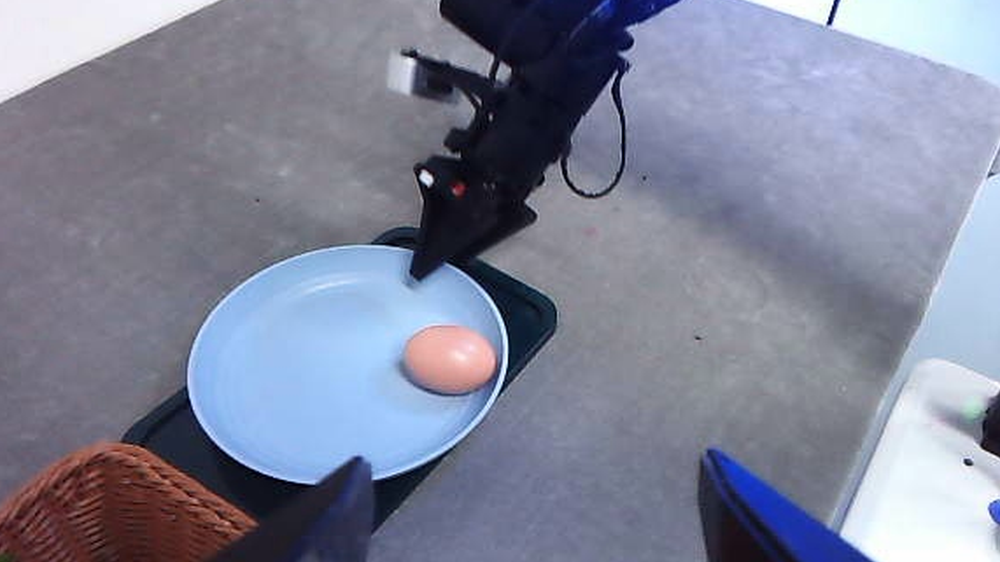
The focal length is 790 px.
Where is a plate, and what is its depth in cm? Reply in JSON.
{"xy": [298, 384], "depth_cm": 52.9}
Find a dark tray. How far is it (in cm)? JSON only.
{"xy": [169, 431], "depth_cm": 50.3}
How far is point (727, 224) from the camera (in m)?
0.686
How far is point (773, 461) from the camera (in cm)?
52.0
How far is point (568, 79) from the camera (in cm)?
49.7
